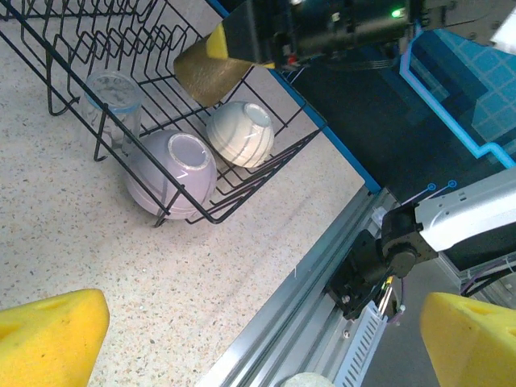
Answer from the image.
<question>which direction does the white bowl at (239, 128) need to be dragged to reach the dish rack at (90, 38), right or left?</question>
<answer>left</answer>
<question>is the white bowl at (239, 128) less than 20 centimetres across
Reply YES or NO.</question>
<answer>YES</answer>
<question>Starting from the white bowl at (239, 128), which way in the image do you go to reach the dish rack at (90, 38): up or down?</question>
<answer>up</answer>
